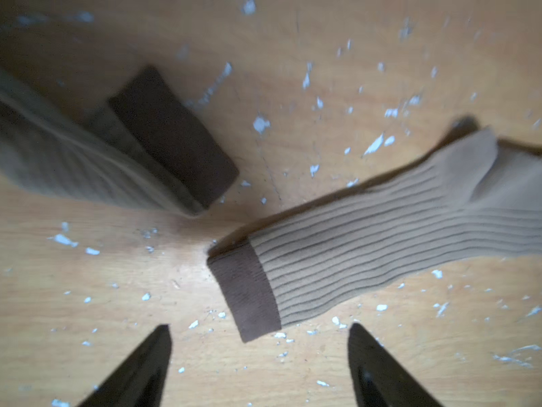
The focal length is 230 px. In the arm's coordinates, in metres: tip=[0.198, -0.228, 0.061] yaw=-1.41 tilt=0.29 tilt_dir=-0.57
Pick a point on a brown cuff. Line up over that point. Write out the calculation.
Brown cuff: at (235, 267)
Going straight down, the gripper lands at: (234, 268)
Gap right in the picture ≈ 0.001 m
Gap up in the picture ≈ 0.000 m
Picture right, in the arm's axes = (cos(yaw), sin(yaw)) = (cos(-1.41), sin(-1.41)) = (0.160, -0.987)
Picture up, in the arm's axes = (-sin(yaw), cos(yaw)) = (0.987, 0.160)
Move = gap right × picture right + gap up × picture up = 0.001 × (0.160, -0.987) + 0.000 × (0.987, 0.160) = (0.000, -0.001) m
New position = tip + move = (0.198, -0.228) + (0.000, -0.001) = (0.198, -0.229) m
Distance to move = √(0.000² + (-0.001)²) = 0.001 m
Already lined up (within 0.02 m)? 0.001 < 0.02, so yes
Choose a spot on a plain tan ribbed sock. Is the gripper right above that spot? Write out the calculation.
Plain tan ribbed sock: at (484, 199)
Going straight down, the gripper lands at: (234, 268)
Gap right in the picture ≈ 0.182 m
Gap up in the picture ≈ 0.033 m
Picture right, in the arm's axes = (cos(yaw), sin(yaw)) = (cos(-1.41), sin(-1.41)) = (0.160, -0.987)
Picture up, in the arm's axes = (-sin(yaw), cos(yaw)) = (0.987, 0.160)
Move = gap right × picture right + gap up × picture up = 0.182 × (0.160, -0.987) + 0.033 × (0.987, 0.160) = (0.062, -0.174) m
New position = tip + move = (0.198, -0.228) + (0.062, -0.174) = (0.260, -0.402) m
Distance to move = √(0.062² + (-0.174)²) = 0.185 m
Lined up (within 0.02 m)? 0.185 ≥ 0.02, so no
